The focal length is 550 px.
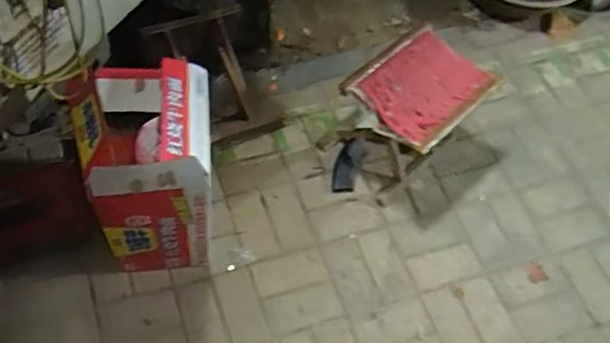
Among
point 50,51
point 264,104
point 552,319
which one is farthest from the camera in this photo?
point 264,104

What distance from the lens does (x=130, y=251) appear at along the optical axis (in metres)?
1.21

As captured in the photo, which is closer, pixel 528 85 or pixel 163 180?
pixel 163 180

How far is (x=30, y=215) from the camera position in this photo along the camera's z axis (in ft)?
3.99

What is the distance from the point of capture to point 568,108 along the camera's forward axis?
1.80 meters

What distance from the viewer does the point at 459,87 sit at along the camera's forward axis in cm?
143.1

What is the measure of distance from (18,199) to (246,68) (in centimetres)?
77.0

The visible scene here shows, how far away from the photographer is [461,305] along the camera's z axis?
4.770ft

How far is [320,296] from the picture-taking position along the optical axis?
1402mm

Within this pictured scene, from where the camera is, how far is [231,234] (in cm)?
144.9

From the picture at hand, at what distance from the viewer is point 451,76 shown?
143.5 cm

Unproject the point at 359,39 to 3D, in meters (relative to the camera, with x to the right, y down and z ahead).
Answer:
(0.168, -0.427, 1.859)

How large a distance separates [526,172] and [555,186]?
8.1 centimetres

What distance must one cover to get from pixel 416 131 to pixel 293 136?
0.38 meters

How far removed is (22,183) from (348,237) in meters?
0.84

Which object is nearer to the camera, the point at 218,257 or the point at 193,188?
the point at 193,188

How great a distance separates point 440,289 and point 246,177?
0.57m

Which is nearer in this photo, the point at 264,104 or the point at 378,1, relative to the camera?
the point at 264,104

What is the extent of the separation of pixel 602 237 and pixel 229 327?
3.385 feet

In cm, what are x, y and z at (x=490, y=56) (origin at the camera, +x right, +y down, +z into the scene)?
(59.2, -37.5, 194.4)

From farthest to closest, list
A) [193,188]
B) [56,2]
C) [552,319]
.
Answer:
[552,319] > [193,188] > [56,2]

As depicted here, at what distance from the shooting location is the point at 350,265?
4.760 ft

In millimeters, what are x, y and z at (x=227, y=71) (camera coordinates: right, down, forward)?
(-237, -300, 1657)
